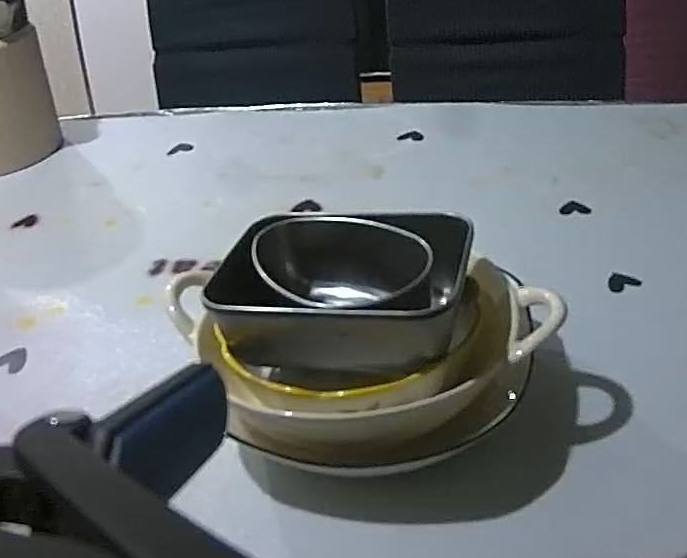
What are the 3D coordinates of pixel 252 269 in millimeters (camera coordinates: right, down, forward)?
(-51, -5, 409)

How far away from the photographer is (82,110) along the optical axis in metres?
2.573

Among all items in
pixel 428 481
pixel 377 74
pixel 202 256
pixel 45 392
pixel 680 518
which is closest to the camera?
pixel 680 518

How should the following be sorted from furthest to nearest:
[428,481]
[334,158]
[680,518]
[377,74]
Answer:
[377,74] → [334,158] → [428,481] → [680,518]

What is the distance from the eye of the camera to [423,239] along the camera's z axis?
1.285 feet

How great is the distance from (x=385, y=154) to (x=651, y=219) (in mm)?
282

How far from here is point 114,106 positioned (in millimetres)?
2517

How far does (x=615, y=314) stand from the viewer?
0.474 m

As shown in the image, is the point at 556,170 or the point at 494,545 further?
the point at 556,170

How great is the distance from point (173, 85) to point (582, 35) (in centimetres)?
72.0

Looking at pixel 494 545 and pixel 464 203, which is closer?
pixel 494 545

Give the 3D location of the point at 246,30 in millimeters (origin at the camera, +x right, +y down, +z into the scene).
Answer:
(-174, -416, 1193)

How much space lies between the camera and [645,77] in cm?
182.2

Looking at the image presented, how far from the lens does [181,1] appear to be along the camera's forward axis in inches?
47.07

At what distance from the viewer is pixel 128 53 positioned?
7.853 feet

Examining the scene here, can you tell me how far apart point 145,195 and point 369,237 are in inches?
15.25

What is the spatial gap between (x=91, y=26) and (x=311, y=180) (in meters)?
2.028

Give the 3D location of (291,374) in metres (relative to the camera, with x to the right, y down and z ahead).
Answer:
(-0.027, 0.048, 0.366)

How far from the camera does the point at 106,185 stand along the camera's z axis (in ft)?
2.466

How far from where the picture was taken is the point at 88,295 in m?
0.576

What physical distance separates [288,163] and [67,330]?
0.994 feet

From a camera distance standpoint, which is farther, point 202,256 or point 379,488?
point 202,256

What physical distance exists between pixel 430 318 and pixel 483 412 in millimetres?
63
